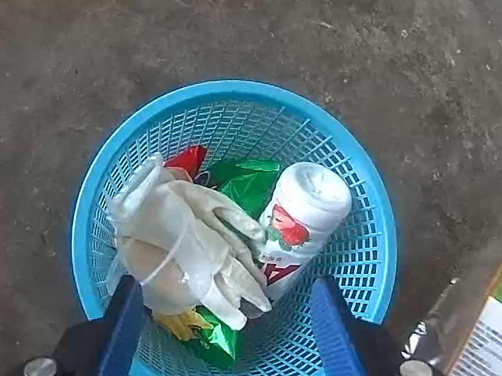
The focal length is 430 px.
- If the white glove stays put, which way does the white bottle go to reach it, right or left?
A. right B. left
- B.
- Is the white bottle over 40 millimeters wide?
A. Yes B. No
- A.
